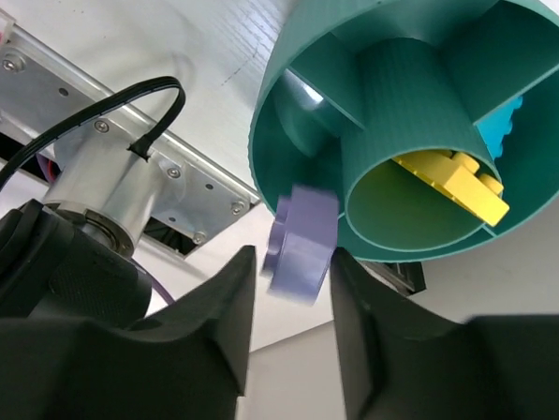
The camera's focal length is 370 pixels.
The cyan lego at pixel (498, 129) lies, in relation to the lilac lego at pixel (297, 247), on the right side of it in the image.
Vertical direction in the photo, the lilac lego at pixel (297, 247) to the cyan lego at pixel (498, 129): up.
